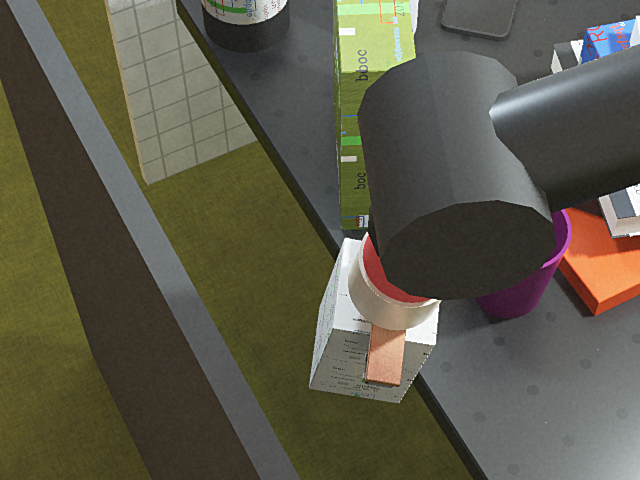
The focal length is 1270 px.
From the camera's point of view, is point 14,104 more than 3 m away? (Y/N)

N

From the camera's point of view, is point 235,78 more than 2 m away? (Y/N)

N

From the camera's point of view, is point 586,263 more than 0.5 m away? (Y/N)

Y

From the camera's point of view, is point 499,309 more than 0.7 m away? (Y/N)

Y

